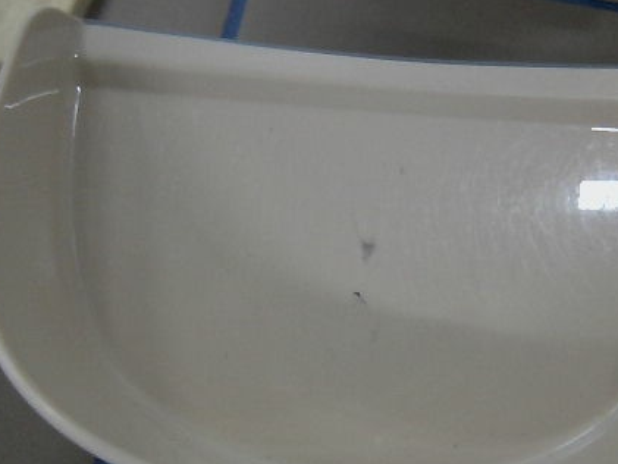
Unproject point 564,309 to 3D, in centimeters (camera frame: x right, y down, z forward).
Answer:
(8.6, 2.6, 22.5)

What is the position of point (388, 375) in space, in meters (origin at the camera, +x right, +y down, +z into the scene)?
(0.025, 0.046, 0.214)

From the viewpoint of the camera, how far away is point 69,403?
0.177m

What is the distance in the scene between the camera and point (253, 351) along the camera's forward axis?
0.219m

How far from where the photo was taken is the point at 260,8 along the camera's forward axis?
1.473ft

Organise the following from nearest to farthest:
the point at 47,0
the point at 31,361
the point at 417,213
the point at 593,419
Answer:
the point at 31,361, the point at 593,419, the point at 417,213, the point at 47,0

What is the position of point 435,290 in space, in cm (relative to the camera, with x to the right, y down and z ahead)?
(4.3, 2.0, 22.8)

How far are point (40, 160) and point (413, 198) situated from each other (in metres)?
0.126

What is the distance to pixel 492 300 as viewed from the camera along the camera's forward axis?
22.6 centimetres

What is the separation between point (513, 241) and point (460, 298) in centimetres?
2.9

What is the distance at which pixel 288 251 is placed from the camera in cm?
23.4

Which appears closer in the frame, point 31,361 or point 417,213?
point 31,361

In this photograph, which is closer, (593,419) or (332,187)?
(593,419)

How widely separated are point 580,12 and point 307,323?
34.9 cm

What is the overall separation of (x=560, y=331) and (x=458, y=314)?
34 mm

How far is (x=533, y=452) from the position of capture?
7.72 inches

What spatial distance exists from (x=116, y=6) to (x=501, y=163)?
298mm

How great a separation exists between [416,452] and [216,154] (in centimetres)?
12.4

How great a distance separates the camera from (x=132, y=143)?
0.819ft

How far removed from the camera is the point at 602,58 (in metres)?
0.442

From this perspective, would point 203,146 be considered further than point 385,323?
Yes

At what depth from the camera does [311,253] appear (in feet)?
0.767

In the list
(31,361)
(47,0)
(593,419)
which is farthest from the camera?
(47,0)
